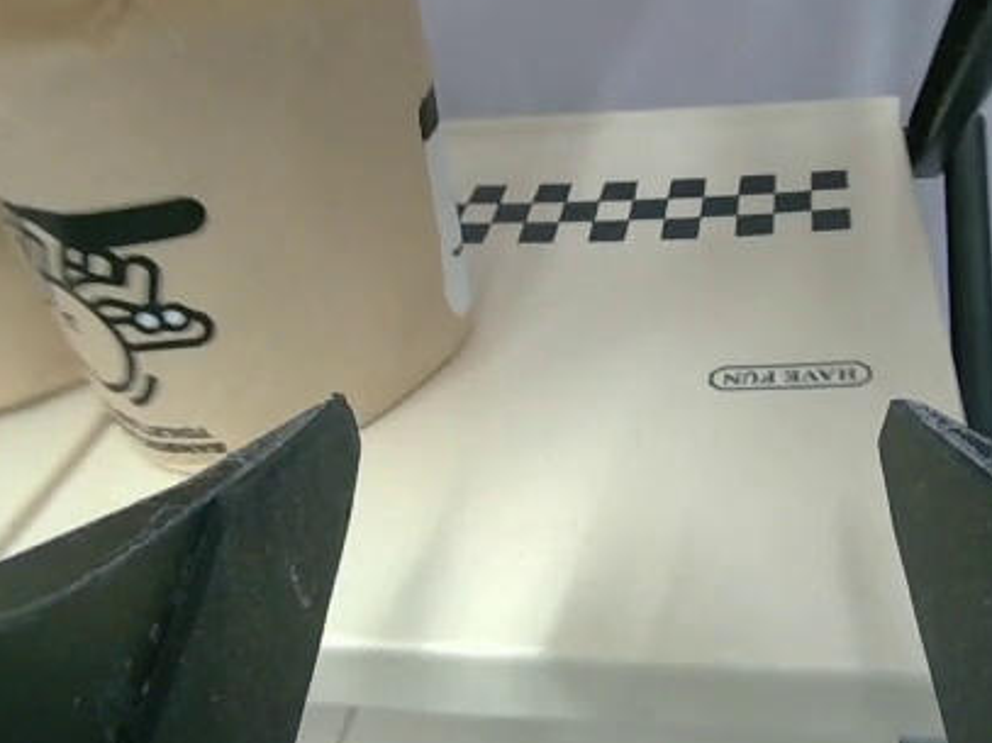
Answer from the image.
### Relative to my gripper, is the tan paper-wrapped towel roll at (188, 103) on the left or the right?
left

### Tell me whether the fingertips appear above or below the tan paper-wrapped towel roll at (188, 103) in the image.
below

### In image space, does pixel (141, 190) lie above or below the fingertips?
above

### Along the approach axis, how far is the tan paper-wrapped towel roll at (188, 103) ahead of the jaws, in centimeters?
6.7

